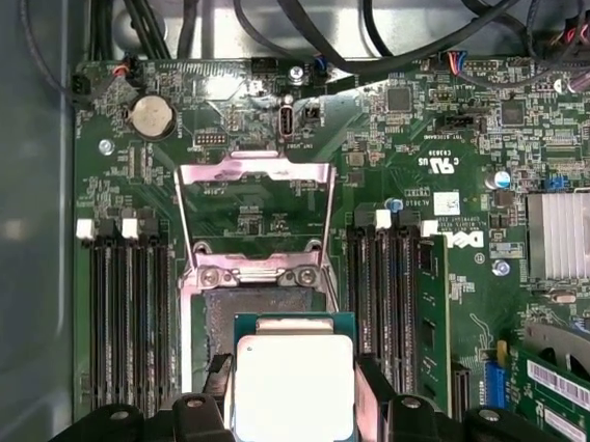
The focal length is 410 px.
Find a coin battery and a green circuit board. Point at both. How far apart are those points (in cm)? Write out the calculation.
Coin battery: at (155, 117), depth ≈ 20.0 cm
Green circuit board: at (407, 150), depth ≈ 20.7 cm
Gap in the image plane ≈ 12.6 cm
Depth gap = 20.7 - 20.0 = 0.7 cm
Straight-line distance = √(gap in the image plane² + depth gap²) = √(12.6² + 0.7²) = 12.6 cm
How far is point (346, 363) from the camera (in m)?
0.15
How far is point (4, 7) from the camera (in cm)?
15.4
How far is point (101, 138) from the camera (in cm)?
20.5
